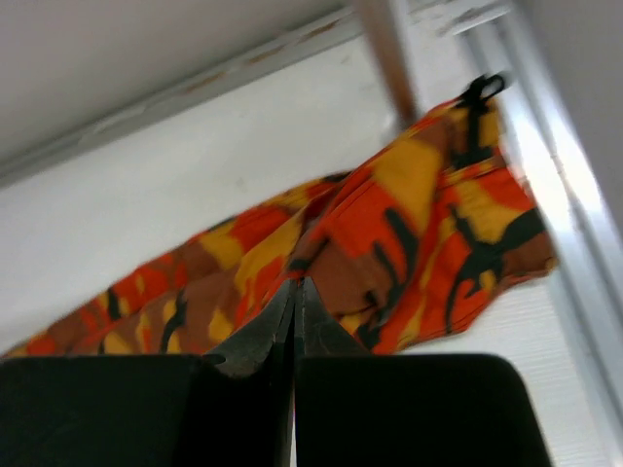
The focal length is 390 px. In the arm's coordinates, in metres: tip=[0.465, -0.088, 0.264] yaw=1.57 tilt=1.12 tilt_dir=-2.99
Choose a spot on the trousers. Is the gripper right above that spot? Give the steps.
Trousers: at (408, 224)
Spot straight below the gripper: (366, 302)
Offset right in the picture: about 0.034 m
Offset up in the picture: about 0.054 m
Picture right, in the arm's axes = (cos(yaw), sin(yaw)) = (cos(1.57), sin(1.57)) = (0.001, 1.000)
Picture up, in the arm's axes = (-sin(yaw), cos(yaw)) = (-1.000, 0.001)
Move = offset right * picture right + offset up * picture up = 0.034 * (0.001, 1.000) + 0.054 * (-1.000, 0.001) = (-0.054, 0.034) m
Target = tip + move = (0.465, -0.088) + (-0.054, 0.034) = (0.411, -0.054) m
Length of the move = sqrt((-0.054)^2 + 0.034^2) = 0.064 m
Lined up (within 0.02 m)? 0.064 >= 0.02, so no
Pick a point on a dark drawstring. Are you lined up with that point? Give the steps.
Dark drawstring: at (479, 92)
Spot straight below the gripper: (366, 302)
Offset right in the picture: about 0.093 m
Offset up in the picture: about 0.156 m
Picture right, in the arm's axes = (cos(yaw), sin(yaw)) = (cos(1.57), sin(1.57)) = (0.001, 1.000)
Picture up, in the arm's axes = (-sin(yaw), cos(yaw)) = (-1.000, 0.001)
Move = offset right * picture right + offset up * picture up = 0.093 * (0.001, 1.000) + 0.156 * (-1.000, 0.001) = (-0.156, 0.093) m
Target = tip + move = (0.465, -0.088) + (-0.156, 0.093) = (0.309, 0.005) m
Length of the move = sqrt((-0.156)^2 + 0.093^2) = 0.182 m
Lined up (within 0.02 m)? 0.182 >= 0.02, so no
